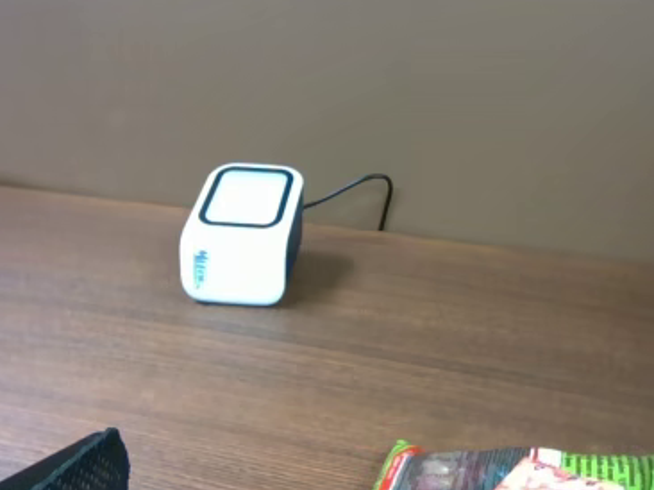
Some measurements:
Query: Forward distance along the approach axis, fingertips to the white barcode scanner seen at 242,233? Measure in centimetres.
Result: I'd say 36.9 centimetres.
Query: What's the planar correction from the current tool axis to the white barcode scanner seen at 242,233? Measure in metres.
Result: The gripper should go 0.138 metres to the left and 0.115 metres down.
